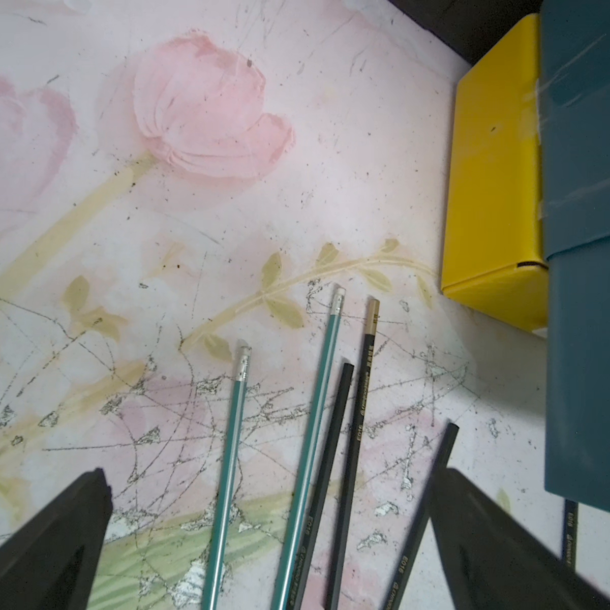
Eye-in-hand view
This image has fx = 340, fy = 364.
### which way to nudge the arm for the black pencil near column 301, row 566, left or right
right

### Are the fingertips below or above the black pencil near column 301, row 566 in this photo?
above

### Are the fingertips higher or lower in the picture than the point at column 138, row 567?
higher

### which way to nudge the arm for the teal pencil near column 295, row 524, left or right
right

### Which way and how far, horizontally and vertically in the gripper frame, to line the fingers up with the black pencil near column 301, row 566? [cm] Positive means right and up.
1.8, -12.3

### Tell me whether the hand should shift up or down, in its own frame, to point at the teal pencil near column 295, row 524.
down

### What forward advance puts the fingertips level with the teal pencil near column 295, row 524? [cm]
5.7

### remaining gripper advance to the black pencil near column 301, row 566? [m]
0.044

